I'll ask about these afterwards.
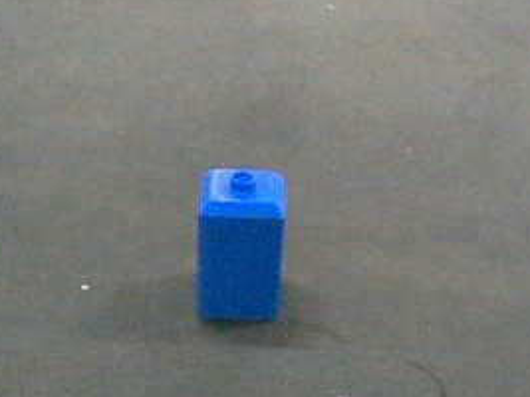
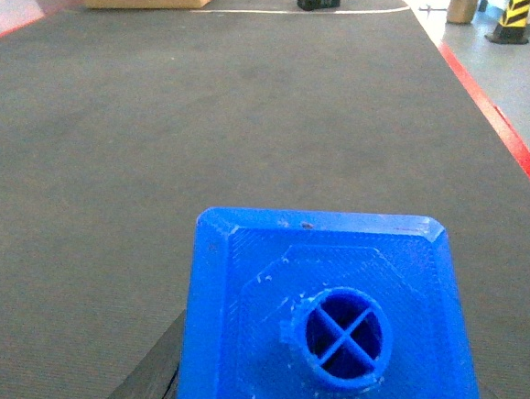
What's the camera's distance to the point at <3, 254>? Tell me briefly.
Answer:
The point at <3, 254> lies at roughly 16.1in from the camera.
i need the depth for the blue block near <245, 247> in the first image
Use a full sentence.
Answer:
Looking through the camera, the blue block near <245, 247> in the first image is about 16.7in away.
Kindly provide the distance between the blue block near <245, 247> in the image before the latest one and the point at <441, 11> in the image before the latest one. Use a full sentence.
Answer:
The 3D distance between the blue block near <245, 247> in the image before the latest one and the point at <441, 11> in the image before the latest one comes to 28.0in.
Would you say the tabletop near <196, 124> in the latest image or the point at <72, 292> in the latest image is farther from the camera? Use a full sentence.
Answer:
Of the tabletop near <196, 124> in the latest image and the point at <72, 292> in the latest image, the one farther from the camera is the tabletop near <196, 124> in the latest image.
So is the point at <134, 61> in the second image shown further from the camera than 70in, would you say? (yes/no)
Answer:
No
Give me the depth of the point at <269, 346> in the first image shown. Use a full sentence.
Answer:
Measured from the camera, the point at <269, 346> in the first image shown is 17.0in away.
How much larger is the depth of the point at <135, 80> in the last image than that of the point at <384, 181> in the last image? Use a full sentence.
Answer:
Relative to the camera, the point at <135, 80> in the last image is deeper than the point at <384, 181> in the last image by 13.3in.
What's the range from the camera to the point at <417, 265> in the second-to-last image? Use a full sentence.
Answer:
In camera coordinates, the point at <417, 265> in the second-to-last image has a depth of 20.0in.
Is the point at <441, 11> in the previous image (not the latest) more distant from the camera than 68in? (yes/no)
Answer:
No
